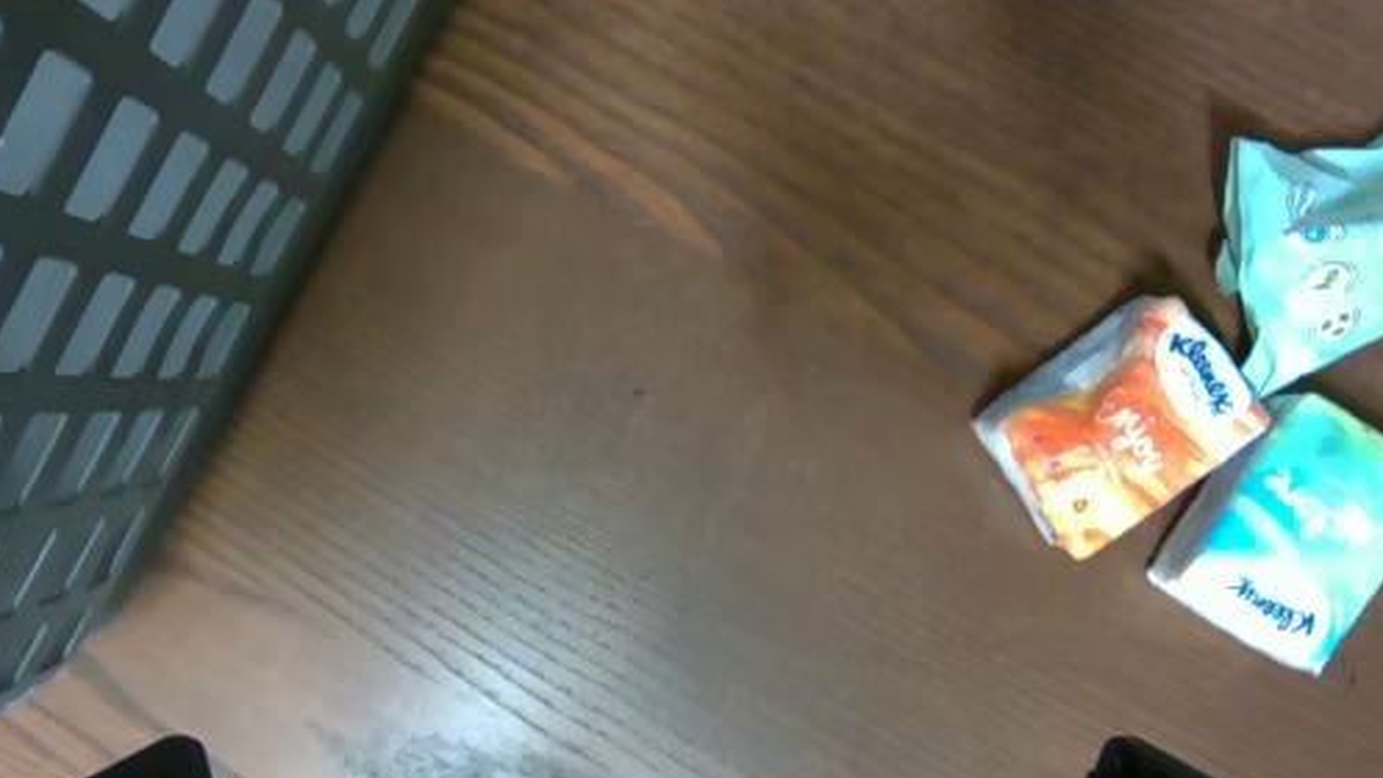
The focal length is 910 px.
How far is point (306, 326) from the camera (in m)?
0.32
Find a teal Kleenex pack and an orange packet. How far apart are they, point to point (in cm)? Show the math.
Teal Kleenex pack: at (1303, 523), depth ≈ 27.2 cm
Orange packet: at (1137, 412), depth ≈ 27.1 cm
Difference across the image ≈ 6.2 cm
Depth difference = 27.2 - 27.1 = 0.1 cm
Straight-line distance = sqrt(difference across the image^2 + depth difference^2) = sqrt(6.2^2 + 0.1^2) = 6.2 cm
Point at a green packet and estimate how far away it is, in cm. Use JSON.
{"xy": [1370, 226], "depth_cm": 26.1}
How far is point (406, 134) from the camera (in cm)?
31.6
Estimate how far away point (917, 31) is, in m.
0.31
